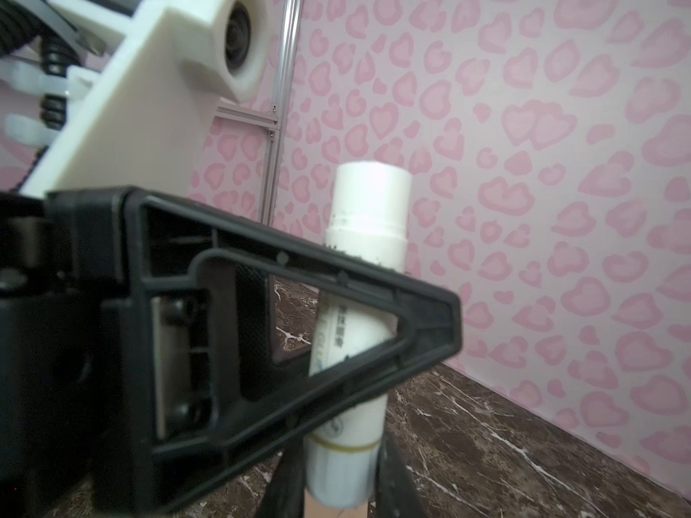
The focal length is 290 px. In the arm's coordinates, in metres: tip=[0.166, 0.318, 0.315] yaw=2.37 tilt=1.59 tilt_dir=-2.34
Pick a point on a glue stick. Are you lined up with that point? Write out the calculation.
Glue stick: pixel (366, 210)
Spot straight below the gripper: (333, 425)
Gap right in the image ≈ -0.003 m
Gap up in the image ≈ 0.016 m
Image right, in the arm's axes = (cos(yaw), sin(yaw)) = (cos(2.37), sin(2.37)) = (-0.717, 0.697)
Image up, in the arm's axes = (-sin(yaw), cos(yaw)) = (-0.697, -0.717)
Move = gap right · image right + gap up · image up = -0.003 · (-0.717, 0.697) + 0.016 · (-0.697, -0.717) = (-0.009, -0.014) m
Goal = tip + move = (0.166, 0.318) + (-0.009, -0.014) = (0.157, 0.304) m
Length of the move = √((-0.009)² + (-0.014)²) = 0.017 m
Lined up (within 0.02 m)? 0.017 < 0.02, so yes
